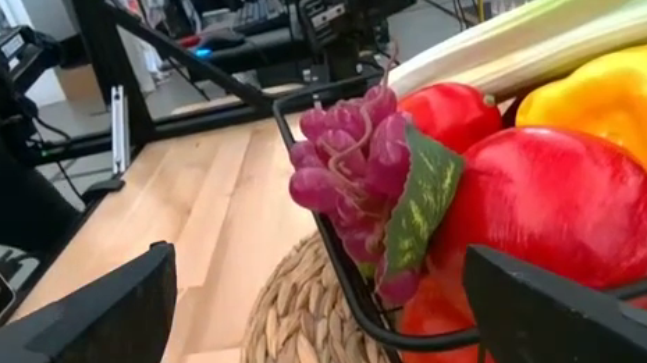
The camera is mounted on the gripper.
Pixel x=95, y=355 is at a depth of 0.06 m.
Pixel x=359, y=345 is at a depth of 0.30 m.
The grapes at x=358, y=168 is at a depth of 0.18 m.
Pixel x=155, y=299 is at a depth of 0.09 m.
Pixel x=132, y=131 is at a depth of 0.76 m.
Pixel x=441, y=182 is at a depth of 0.16 m.
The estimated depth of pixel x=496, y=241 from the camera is 0.16 m.
